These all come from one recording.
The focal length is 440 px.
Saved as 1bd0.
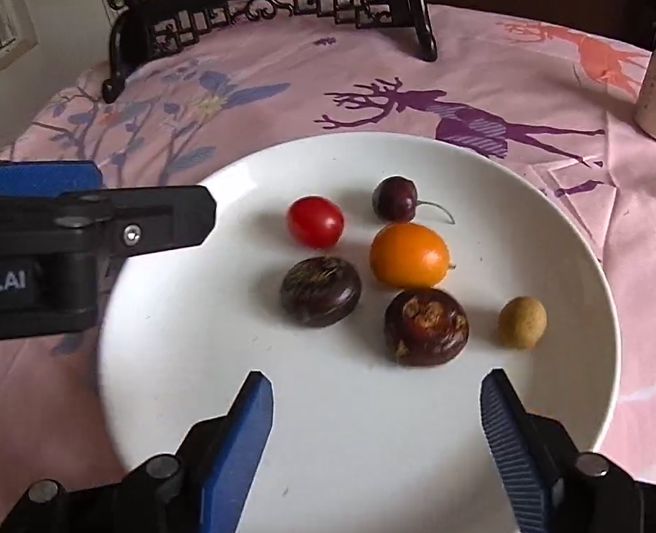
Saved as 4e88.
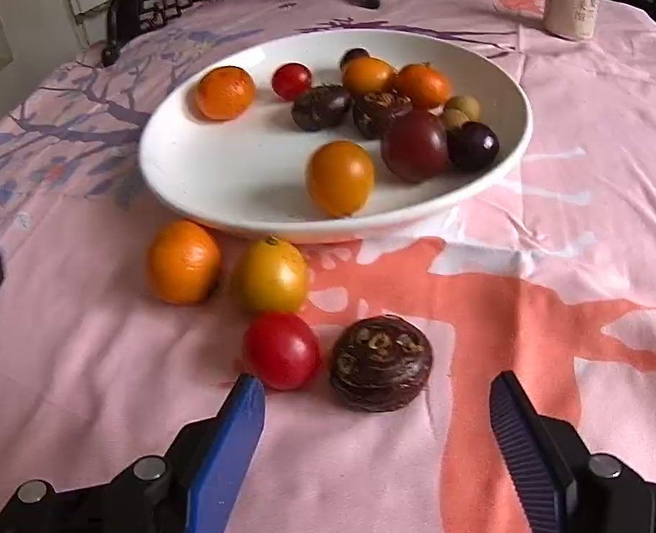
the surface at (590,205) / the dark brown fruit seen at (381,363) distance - 16.5 cm
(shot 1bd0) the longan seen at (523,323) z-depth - 19.2 cm
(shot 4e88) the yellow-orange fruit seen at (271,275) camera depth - 18.7 cm
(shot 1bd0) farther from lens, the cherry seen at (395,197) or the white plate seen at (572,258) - the cherry
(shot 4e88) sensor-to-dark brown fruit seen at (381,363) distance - 16.1 cm
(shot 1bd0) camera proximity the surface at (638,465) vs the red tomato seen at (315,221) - the surface at (638,465)
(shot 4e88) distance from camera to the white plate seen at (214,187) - 26.9 cm
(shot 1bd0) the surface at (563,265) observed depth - 21.0 cm
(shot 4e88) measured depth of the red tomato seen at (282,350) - 17.0 cm
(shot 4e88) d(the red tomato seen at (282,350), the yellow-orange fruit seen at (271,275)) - 3.4 cm
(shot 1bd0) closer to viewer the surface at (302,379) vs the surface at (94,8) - the surface at (302,379)
